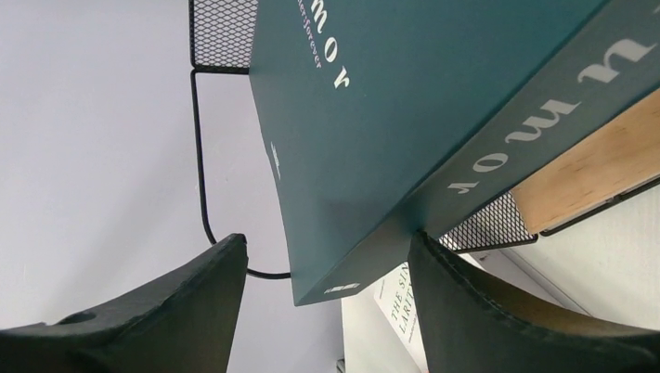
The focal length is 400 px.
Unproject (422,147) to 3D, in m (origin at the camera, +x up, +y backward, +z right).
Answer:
(0.010, -0.107, 0.025)

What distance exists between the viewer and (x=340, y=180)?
0.526 ft

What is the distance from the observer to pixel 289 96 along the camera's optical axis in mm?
216

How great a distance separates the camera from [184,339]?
8.5cm

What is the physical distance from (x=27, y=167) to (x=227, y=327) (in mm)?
635

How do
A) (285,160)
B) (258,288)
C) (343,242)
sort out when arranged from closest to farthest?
(343,242), (285,160), (258,288)

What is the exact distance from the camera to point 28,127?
1.926ft

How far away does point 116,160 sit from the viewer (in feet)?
2.07

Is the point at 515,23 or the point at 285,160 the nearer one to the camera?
the point at 515,23

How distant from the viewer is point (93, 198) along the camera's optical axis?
0.62 m

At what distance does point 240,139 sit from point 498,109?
2.099 ft

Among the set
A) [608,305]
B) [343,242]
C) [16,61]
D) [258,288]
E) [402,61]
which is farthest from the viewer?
[258,288]

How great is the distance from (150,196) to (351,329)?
0.41 m

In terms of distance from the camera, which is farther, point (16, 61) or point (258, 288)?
point (258, 288)

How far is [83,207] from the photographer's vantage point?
0.62m

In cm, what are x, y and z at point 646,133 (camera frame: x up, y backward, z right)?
(3.0, -22.4, 18.0)

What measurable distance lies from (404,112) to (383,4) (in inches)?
1.34

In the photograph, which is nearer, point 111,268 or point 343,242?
point 343,242

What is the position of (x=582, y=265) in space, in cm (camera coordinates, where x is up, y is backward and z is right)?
(-5.7, -28.2, 18.0)

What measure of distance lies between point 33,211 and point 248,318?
384 millimetres

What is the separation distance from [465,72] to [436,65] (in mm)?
11

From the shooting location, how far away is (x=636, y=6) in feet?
0.20

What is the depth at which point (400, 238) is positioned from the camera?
15.0 centimetres
